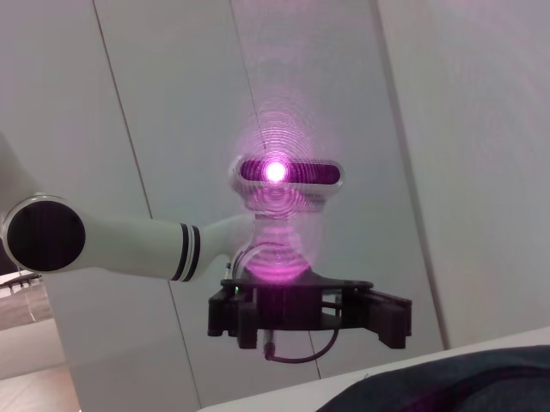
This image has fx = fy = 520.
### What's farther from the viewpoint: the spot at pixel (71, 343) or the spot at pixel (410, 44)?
The spot at pixel (71, 343)

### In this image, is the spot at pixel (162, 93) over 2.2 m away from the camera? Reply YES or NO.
NO

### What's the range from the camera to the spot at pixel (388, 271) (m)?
Approximately 1.40 m

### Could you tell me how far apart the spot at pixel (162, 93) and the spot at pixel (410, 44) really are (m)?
Approximately 0.66 m

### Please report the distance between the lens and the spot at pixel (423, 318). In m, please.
Approximately 1.40 m

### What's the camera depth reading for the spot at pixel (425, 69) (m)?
Approximately 1.10 m

